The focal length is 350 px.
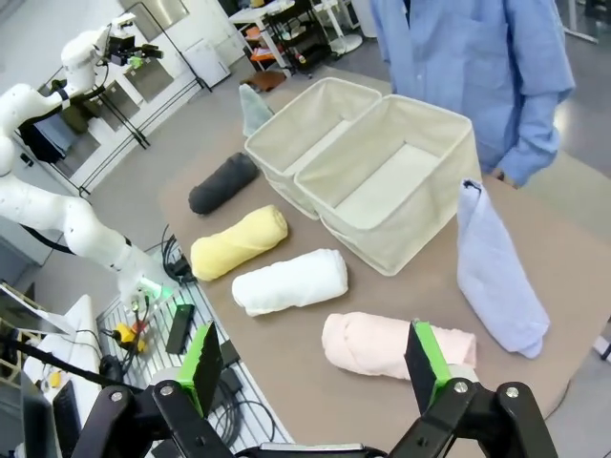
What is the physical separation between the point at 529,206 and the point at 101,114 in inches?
172.60

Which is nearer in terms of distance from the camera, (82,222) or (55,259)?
(82,222)

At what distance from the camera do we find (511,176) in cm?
68.0

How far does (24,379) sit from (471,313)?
1295 mm

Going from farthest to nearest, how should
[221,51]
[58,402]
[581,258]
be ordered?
[221,51] → [58,402] → [581,258]

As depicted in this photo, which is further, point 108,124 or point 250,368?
point 108,124

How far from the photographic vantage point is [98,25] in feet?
9.64

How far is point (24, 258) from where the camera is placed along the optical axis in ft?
11.82

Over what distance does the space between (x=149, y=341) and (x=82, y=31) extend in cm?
387.7

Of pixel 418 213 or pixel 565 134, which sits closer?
pixel 418 213

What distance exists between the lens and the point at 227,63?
13.537ft

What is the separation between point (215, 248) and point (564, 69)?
31.78 inches

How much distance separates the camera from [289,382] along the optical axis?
0.56 metres

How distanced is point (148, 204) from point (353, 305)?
283.1 cm

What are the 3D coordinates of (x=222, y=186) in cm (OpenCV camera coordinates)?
(-22.0, -13.1, 88.7)

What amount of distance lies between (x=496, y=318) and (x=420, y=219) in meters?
0.20

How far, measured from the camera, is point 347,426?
18.91 inches

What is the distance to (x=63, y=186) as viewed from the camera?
361.0 centimetres

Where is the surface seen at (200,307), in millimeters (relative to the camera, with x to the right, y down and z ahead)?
(-302, 203, 948)

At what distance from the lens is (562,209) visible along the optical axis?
1.36 metres

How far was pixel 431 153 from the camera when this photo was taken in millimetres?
700

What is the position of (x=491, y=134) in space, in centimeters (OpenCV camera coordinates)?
(41.5, -23.1, 68.3)

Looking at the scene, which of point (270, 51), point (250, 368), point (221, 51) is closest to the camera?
point (250, 368)
